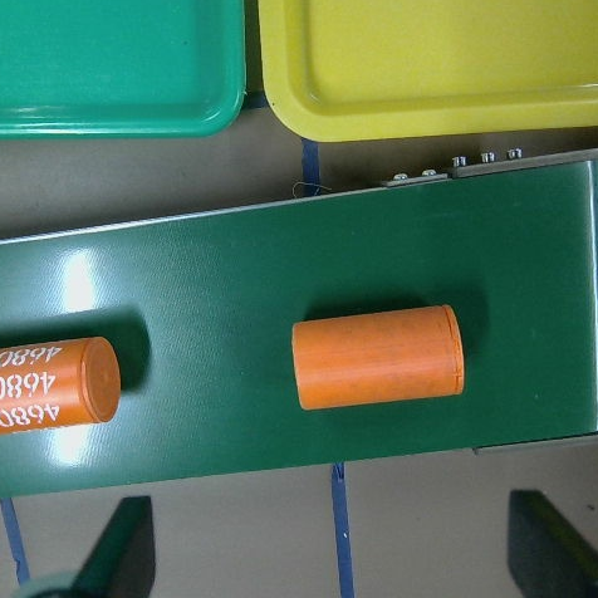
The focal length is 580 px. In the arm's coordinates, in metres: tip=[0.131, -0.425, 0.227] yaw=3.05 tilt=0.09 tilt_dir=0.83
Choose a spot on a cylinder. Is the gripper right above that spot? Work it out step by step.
Cylinder: pixel (48, 385)
Going straight down, the gripper lands at: (323, 371)
Gap right in the image ≈ -0.139 m
Gap up in the image ≈ -0.007 m
Image right, in the arm's axes = (cos(yaw), sin(yaw)) = (cos(3.05), sin(3.05)) = (-0.996, 0.091)
Image up, in the arm's axes = (-sin(yaw), cos(yaw)) = (-0.091, -0.996)
Move = gap right * image right + gap up * image up = -0.139 * (-0.996, 0.091) + (-0.007) * (-0.091, -0.996) = (0.139, -0.006) m
New position = tip + move = (0.131, -0.425) + (0.139, -0.006) = (0.270, -0.431) m
Distance to move = sqrt(0.139^2 + (-0.006)^2) = 0.139 m
Lined up (within 0.02 m)? 0.139 >= 0.02, so no
